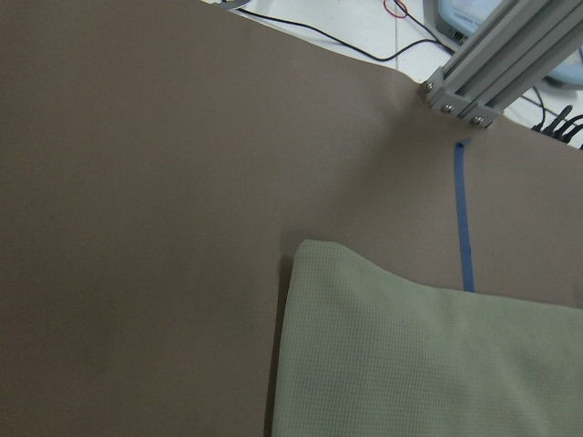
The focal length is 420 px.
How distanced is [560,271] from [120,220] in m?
0.343

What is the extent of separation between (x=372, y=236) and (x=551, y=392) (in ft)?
0.547

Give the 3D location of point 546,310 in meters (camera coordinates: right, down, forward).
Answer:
(0.196, 0.069, 0.325)

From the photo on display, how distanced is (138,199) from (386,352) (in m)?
0.178

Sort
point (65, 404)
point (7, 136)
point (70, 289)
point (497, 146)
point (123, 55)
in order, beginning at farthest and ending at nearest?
point (497, 146)
point (123, 55)
point (7, 136)
point (70, 289)
point (65, 404)

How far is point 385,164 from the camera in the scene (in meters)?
0.334

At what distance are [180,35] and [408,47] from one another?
15.13 inches

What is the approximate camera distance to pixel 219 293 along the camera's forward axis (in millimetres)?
245

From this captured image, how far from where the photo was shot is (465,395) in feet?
0.885

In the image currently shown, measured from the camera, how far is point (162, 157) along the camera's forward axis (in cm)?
27.0

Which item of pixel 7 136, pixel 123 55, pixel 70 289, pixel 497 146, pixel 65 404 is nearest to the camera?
pixel 65 404

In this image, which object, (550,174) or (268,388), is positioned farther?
(550,174)

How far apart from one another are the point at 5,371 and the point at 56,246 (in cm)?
6.5

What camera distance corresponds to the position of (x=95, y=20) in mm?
297

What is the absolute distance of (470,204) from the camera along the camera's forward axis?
0.348 metres

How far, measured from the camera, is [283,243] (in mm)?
274

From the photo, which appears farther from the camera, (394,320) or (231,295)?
(394,320)

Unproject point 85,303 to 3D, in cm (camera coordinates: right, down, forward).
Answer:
(-10.7, 4.3, 21.9)

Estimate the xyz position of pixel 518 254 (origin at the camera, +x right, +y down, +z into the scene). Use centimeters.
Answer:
(18.4, 2.7, 34.3)

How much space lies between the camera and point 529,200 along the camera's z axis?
0.376 m

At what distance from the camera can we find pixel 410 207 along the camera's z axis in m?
0.324

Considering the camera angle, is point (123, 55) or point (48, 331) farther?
point (123, 55)

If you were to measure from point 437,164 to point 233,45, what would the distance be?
19.1 cm
